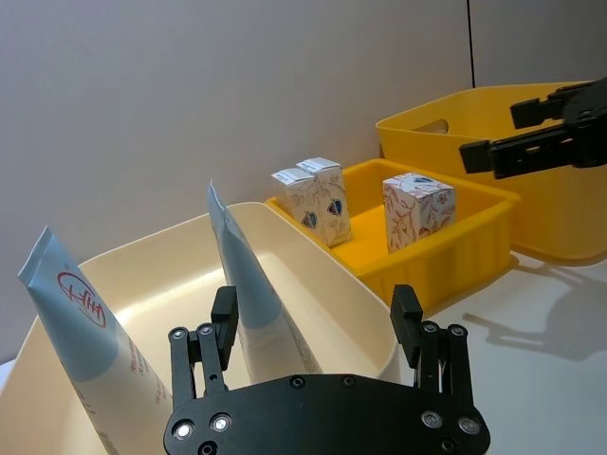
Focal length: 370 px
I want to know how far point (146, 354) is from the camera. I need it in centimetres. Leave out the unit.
37.6
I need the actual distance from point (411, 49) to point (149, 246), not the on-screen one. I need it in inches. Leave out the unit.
17.1
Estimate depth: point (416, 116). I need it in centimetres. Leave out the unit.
54.0
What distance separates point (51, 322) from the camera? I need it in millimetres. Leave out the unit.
169
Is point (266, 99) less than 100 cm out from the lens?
Yes.
